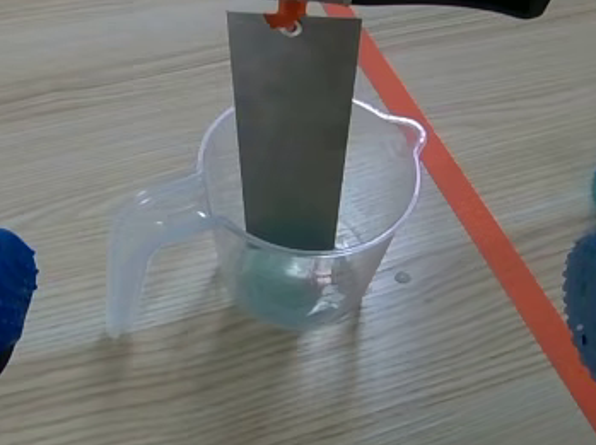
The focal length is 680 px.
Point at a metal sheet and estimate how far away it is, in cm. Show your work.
Pixel: (294, 82)
Opposite edges: (238, 129), (347, 135)
Apparent span = sqrt((347 - 238)^2 + (135 - 129)^2) = 109 px
Physical span: about 3.9 cm
Depth = focal length * physical span / apparent span = 680 * 3.9 / 109 = 24.3 cm
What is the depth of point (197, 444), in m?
0.30
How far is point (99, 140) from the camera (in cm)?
40.1
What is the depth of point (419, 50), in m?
0.47
